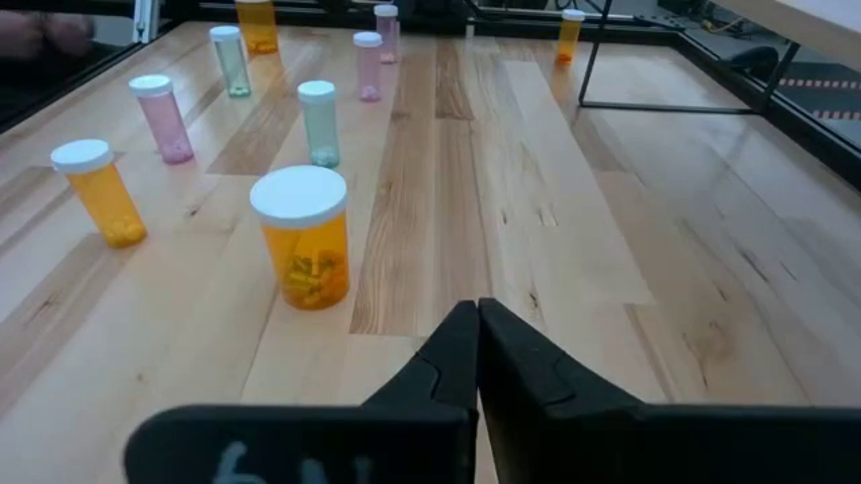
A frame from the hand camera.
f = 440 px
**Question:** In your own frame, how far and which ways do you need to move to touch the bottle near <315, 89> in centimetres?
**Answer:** Left by 9.8 centimeters; up by 5.0 centimeters; forward by 23.4 centimeters.

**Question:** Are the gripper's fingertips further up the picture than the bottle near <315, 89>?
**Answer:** No.

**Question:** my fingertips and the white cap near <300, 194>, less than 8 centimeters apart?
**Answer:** No.

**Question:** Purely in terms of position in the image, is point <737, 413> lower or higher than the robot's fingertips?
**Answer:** Lower.

